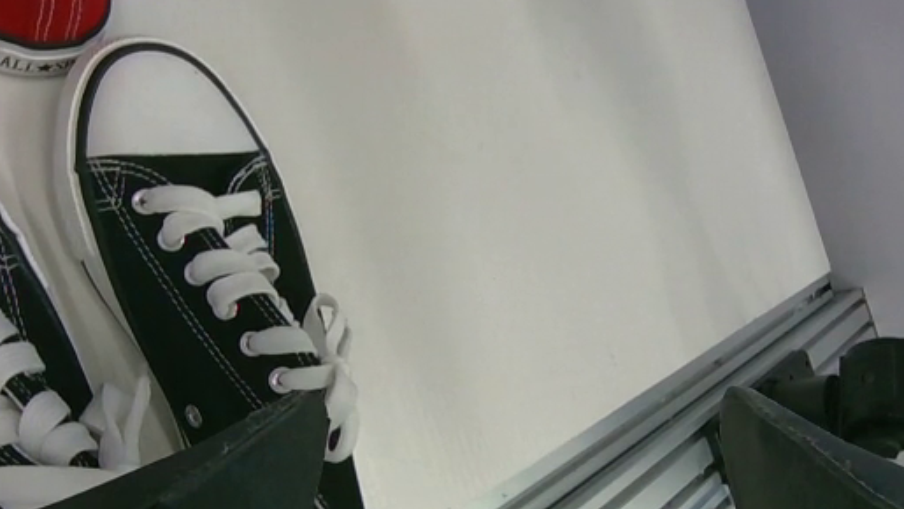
How far in the gripper's pointing direction does the black shoe @ (181, 229) lie beyond the fingertips in mm?
104
Would a move to the left bring the gripper in line with the black shoe @ (181, 229)?
yep
